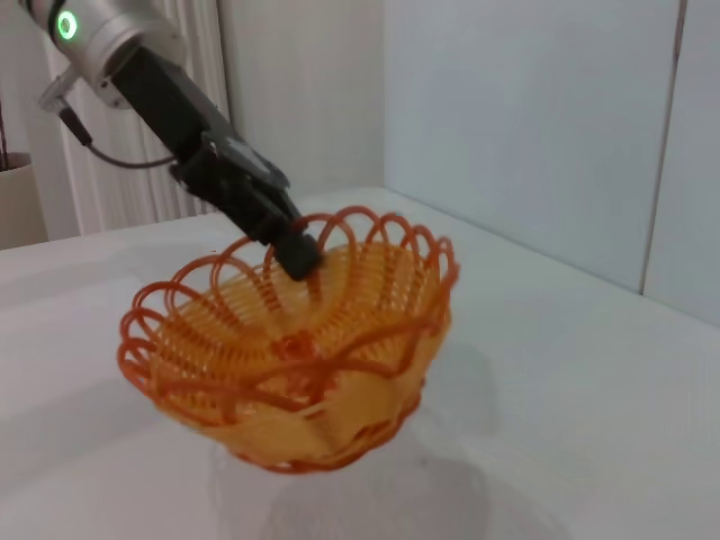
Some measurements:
Looking through the camera, the spot at pixel (x=675, y=281) is about 51.5 cm away.
Looking through the camera, the spot at pixel (x=468, y=84) is about 69.1 cm away.
Looking through the camera, the spot at pixel (x=459, y=144) is about 72.7 cm away.
